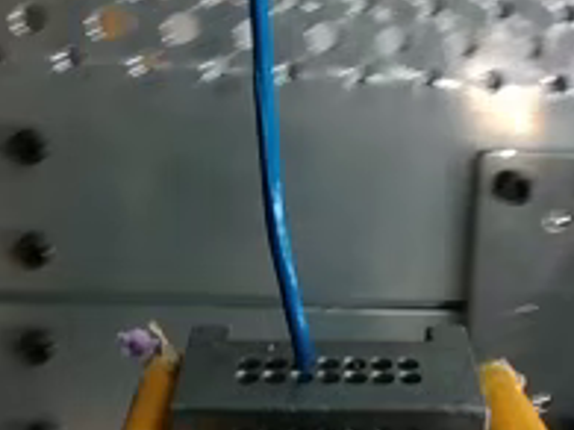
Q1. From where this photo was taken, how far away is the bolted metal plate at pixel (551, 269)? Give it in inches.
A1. around 10.5 inches

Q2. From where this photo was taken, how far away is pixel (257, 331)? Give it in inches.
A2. around 10.6 inches

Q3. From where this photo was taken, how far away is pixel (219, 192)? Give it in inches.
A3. around 10.2 inches

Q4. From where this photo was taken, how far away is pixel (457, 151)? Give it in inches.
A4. around 10.3 inches

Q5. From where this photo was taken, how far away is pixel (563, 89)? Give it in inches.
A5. around 10.3 inches

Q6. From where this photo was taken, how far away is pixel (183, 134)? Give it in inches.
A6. around 10.0 inches

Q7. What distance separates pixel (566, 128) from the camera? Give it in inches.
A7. around 10.3 inches

